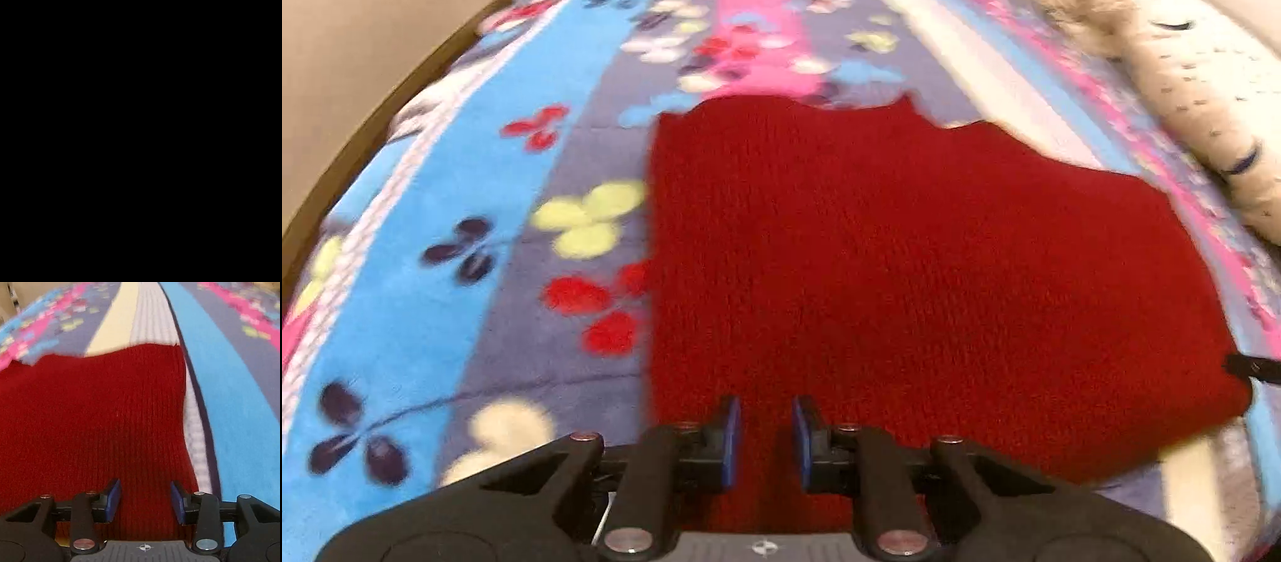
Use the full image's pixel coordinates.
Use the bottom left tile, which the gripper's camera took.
Input: Estimate the true distance between point (155, 421) and the bed at (244, 415). Give it in cm.
Output: ~14.2cm.
Input: the depth at the bed at (244, 415)? Give it in cm.
Output: ~25.3cm.
Input: What is the depth value of point (261, 363)? Give it in cm.
Output: ~34.4cm.
Input: Am I right that point (155, 421) is closer to the camera than point (250, 514), or not?
Output: No.
